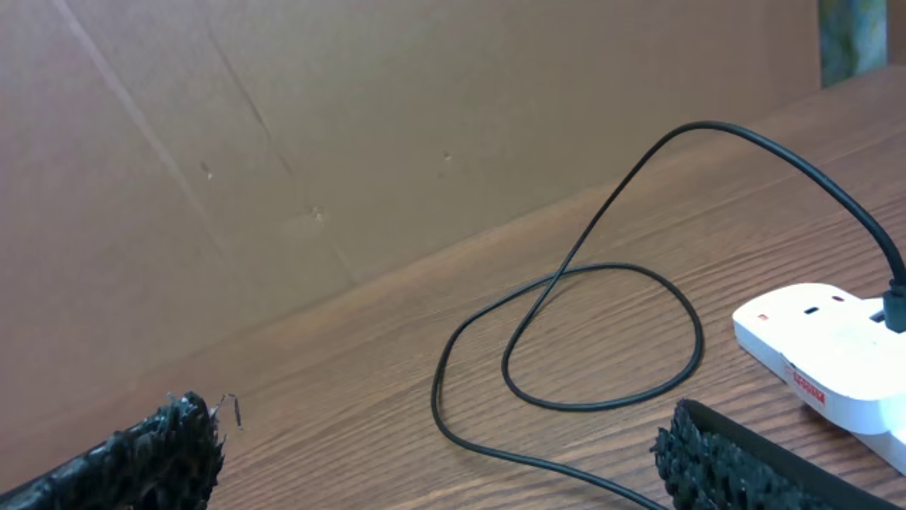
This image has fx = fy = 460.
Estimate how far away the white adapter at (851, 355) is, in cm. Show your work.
True span ≈ 5.1 cm
Edges: (810, 404), (883, 320)
Apparent span = √((883 - 810)² + (404 - 320)²) = 111 px
Depth = focal length × true span / apparent span = 460 × 5.1 / 111 = 21.1 cm
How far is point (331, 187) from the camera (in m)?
0.613
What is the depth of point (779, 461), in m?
0.067
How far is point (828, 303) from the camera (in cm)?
27.5
